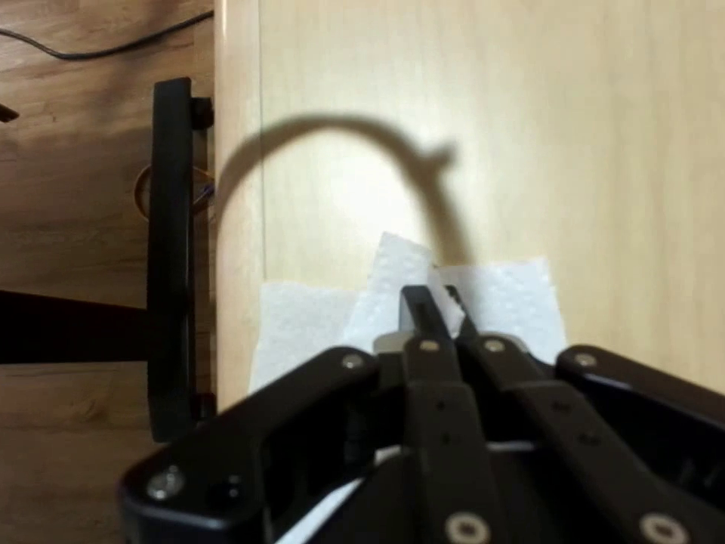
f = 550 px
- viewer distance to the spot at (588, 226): 17.8 cm
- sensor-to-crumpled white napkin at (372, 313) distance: 17.8 cm
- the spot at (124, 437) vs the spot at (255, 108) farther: the spot at (124, 437)
